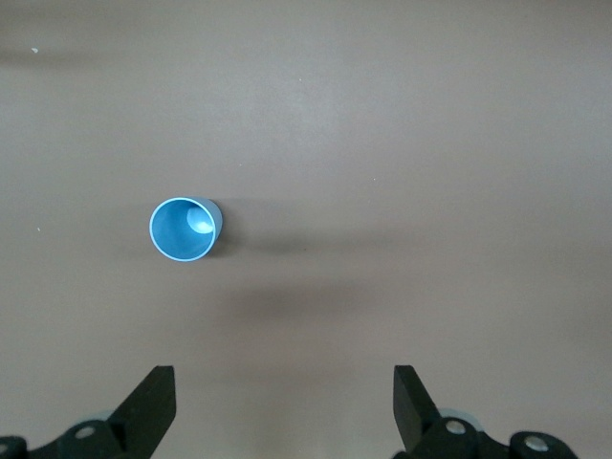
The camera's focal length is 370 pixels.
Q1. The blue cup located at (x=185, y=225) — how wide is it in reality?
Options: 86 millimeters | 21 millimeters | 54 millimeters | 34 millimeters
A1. 86 millimeters

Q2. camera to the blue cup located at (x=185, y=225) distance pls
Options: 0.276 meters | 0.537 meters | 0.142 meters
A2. 0.537 meters

